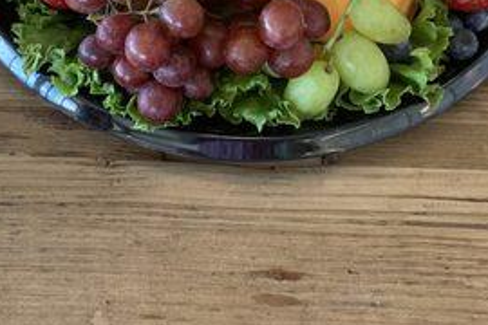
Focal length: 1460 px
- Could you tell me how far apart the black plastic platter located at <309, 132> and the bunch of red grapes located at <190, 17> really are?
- 9.7 cm
